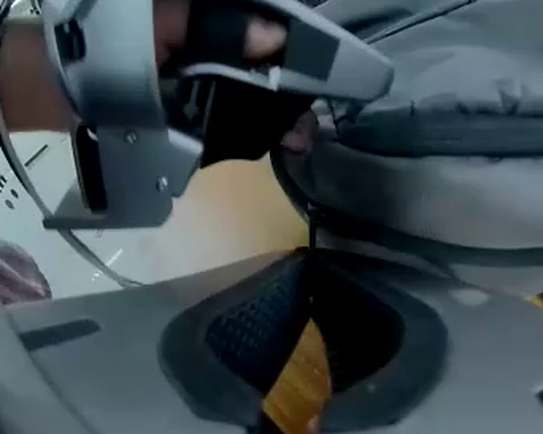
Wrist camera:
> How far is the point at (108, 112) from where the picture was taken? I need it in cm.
Around 9.1 cm.
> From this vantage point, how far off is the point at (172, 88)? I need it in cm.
Around 11.3 cm.
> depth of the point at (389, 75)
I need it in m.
Around 0.108 m.
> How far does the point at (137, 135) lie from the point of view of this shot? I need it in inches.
Around 4.1 in.
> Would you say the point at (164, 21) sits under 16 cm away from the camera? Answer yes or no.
Yes.
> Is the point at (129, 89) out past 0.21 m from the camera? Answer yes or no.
No.
